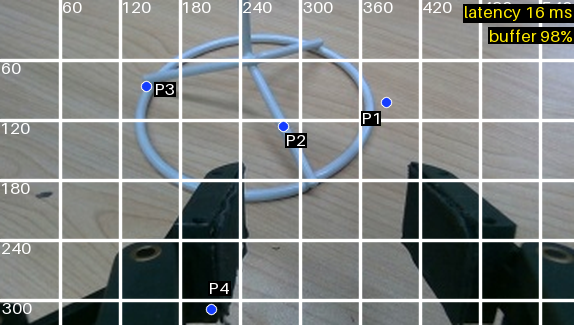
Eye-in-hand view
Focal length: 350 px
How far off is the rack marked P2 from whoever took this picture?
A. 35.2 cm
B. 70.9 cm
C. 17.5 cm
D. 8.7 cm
C.
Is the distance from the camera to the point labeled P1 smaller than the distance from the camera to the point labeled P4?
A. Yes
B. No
B.
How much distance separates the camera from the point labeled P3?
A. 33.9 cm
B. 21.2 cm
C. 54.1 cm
B.
